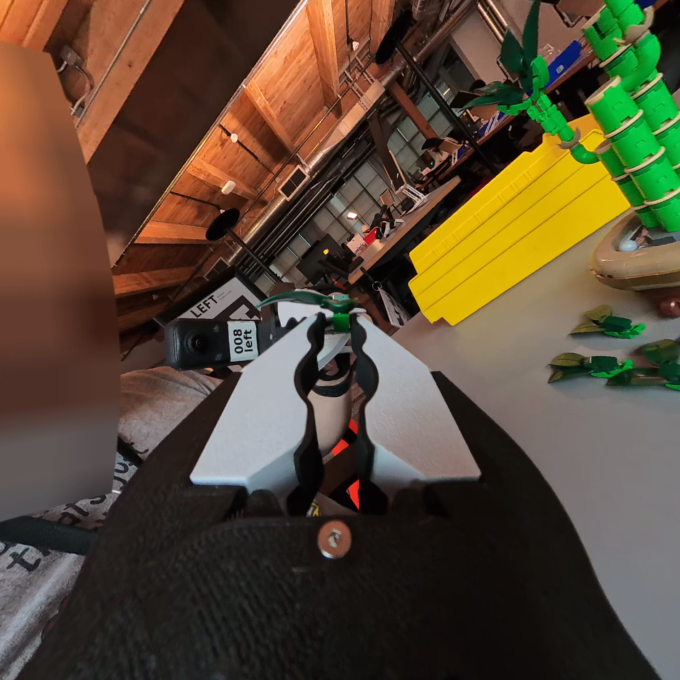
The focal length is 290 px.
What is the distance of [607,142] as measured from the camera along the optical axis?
18.9 cm

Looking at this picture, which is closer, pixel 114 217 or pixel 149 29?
pixel 149 29

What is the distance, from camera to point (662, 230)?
19.4cm

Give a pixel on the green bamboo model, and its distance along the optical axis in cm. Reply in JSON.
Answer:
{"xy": [640, 148], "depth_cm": 16.9}

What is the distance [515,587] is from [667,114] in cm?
26.9

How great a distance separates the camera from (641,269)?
7.48 inches

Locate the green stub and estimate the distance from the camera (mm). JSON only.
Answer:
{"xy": [341, 321], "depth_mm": 143}

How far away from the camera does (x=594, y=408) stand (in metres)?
0.196

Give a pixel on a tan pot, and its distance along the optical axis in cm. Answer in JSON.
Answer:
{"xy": [625, 268], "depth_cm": 19.9}

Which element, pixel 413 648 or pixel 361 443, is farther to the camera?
pixel 361 443

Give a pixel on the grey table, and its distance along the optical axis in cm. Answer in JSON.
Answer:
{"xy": [514, 403], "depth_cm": 24.8}

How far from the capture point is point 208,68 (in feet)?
8.122

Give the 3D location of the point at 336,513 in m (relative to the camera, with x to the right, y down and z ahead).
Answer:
(-0.004, 0.190, 0.313)

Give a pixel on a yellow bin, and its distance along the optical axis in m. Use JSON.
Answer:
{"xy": [514, 227], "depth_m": 0.355}

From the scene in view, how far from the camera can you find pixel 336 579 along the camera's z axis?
0.045 m

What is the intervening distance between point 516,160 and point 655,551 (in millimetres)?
555

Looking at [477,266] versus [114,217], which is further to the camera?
[114,217]

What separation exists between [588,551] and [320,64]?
252.76 inches

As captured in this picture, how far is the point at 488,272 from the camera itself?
390 mm

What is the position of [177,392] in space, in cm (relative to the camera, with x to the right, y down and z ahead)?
(-19.7, 6.3, 34.6)

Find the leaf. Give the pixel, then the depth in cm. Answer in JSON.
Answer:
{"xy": [293, 295], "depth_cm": 19.1}

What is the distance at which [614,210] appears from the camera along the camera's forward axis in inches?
13.04

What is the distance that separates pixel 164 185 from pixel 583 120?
363.1 cm
